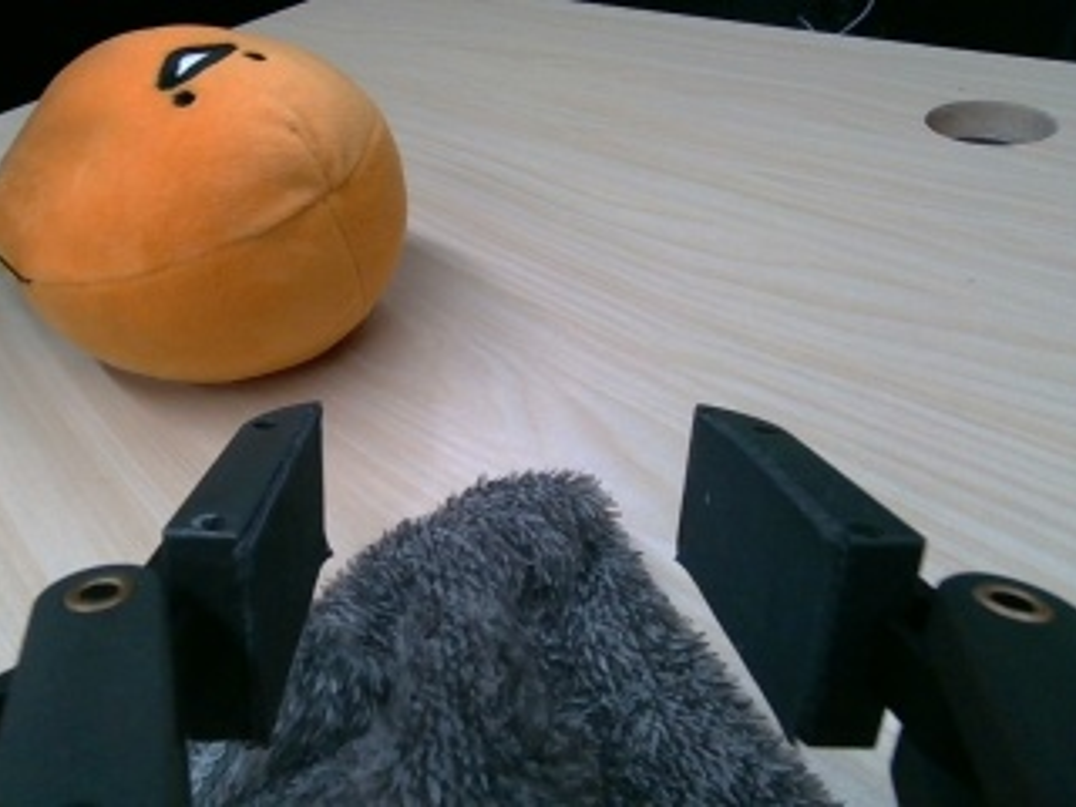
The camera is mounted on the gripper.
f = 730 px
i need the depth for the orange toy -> 20 cm
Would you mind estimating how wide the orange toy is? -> 12 cm
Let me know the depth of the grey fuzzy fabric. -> 13 cm
